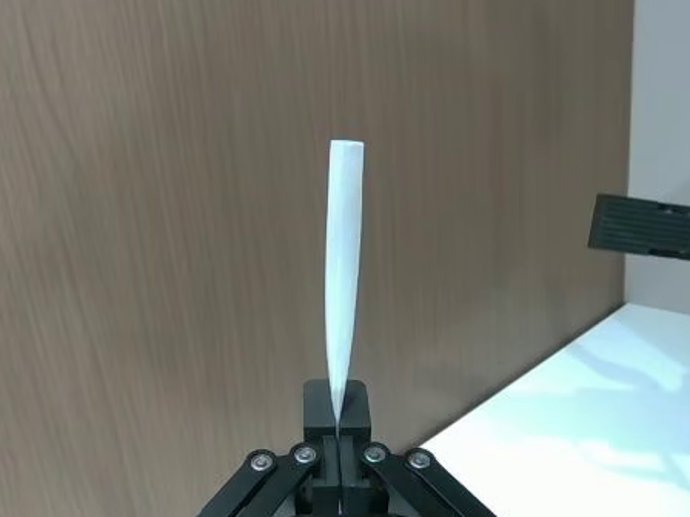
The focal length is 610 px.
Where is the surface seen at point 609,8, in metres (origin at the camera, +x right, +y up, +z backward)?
(0.280, 0.266, -0.659)

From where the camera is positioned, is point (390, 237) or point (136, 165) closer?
point (136, 165)

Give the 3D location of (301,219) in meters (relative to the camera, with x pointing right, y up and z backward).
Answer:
(-0.031, 0.027, -0.421)

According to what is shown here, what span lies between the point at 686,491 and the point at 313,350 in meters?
0.311

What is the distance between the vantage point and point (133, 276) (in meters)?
0.342

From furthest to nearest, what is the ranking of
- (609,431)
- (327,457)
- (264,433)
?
1. (609,431)
2. (264,433)
3. (327,457)

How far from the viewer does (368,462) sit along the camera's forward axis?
15.3cm

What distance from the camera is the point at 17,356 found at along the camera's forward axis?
30.4 centimetres

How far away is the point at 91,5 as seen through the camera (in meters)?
0.302

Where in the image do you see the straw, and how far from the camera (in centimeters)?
[344,265], 15.6 centimeters

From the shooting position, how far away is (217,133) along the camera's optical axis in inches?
14.35

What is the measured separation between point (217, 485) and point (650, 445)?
37.5 cm

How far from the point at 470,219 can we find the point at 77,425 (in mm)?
369

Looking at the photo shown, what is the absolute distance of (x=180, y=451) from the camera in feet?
1.258

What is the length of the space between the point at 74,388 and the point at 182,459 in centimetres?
9.3

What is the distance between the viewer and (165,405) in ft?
1.215

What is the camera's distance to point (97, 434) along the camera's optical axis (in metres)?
0.342

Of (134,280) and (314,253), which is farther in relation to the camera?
(314,253)
